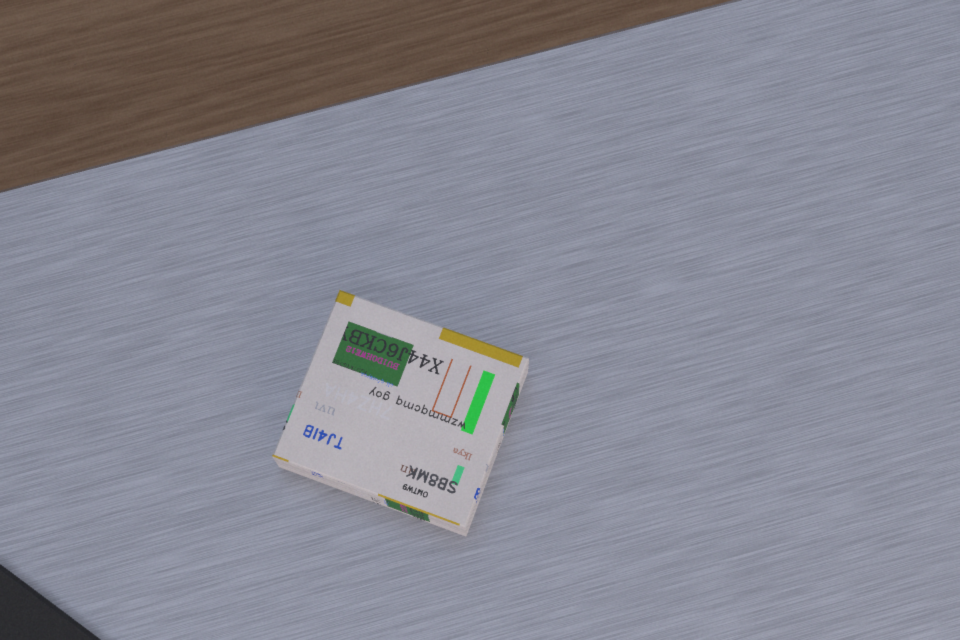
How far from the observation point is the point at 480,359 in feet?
2.468

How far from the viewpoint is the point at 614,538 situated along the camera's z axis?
0.762 meters

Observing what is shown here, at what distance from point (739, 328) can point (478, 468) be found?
0.134m

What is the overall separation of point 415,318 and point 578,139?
117mm

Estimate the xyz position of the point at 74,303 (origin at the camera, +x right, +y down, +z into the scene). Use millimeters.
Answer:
(-176, -7, 788)

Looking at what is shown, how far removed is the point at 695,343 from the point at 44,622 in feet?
0.976

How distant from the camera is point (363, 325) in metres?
0.756

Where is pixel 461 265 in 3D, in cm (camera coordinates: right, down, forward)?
(-0.8, -2.4, 79.1)

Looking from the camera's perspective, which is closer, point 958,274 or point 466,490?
point 466,490

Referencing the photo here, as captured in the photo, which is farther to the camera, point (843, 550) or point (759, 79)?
point (759, 79)

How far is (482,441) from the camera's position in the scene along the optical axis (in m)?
0.744

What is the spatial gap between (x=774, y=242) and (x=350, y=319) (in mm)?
190

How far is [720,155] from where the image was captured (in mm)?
803

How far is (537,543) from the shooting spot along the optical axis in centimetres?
76.1

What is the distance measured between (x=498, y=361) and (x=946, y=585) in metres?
0.209

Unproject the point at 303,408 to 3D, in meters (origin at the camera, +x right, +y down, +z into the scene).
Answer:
(-0.073, 0.036, 0.747)

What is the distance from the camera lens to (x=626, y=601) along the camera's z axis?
0.755 metres

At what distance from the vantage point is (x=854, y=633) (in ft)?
2.465

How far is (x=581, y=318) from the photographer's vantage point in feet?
2.576

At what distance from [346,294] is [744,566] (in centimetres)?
20.2
